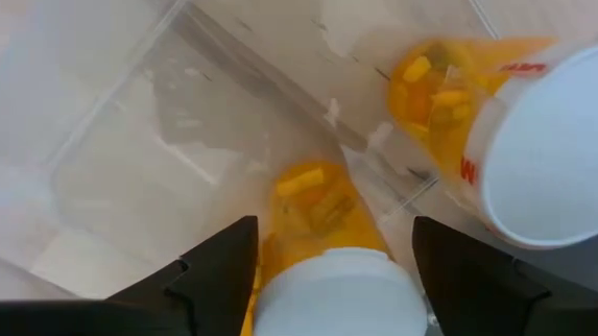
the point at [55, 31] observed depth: 11cm
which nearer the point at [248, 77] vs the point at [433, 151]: The point at [433, 151]
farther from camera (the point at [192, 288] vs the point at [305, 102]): The point at [305, 102]
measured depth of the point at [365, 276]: 8cm
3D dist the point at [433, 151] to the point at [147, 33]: 10cm
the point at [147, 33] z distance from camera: 12cm
